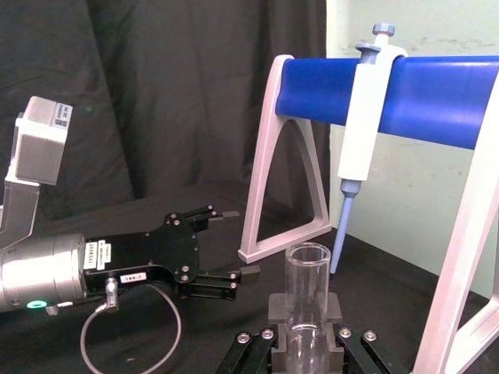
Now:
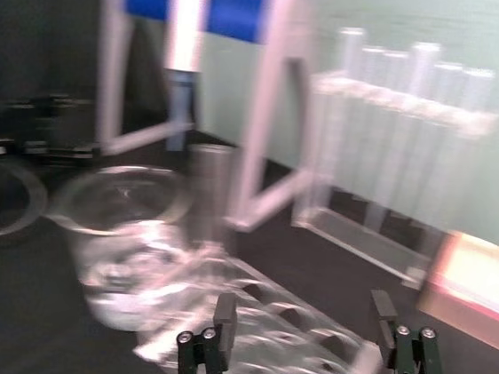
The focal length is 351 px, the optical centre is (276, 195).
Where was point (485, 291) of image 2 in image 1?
out of view
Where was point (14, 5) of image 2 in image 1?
[175, 115]
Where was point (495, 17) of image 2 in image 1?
out of view
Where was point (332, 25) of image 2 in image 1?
hidden
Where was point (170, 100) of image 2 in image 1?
[313, 200]
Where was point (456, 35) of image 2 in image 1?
out of view
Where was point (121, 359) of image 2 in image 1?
out of view
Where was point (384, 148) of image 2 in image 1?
out of view
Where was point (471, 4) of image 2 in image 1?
out of view
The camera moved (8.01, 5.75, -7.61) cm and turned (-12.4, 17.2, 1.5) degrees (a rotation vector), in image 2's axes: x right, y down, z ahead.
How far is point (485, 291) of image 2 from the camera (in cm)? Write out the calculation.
In image 1: out of view, so can't triangulate
Depth by eye ~ 30.5 cm
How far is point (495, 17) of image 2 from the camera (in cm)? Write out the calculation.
In image 1: out of view, so can't triangulate
Depth by eye ~ 56.4 cm
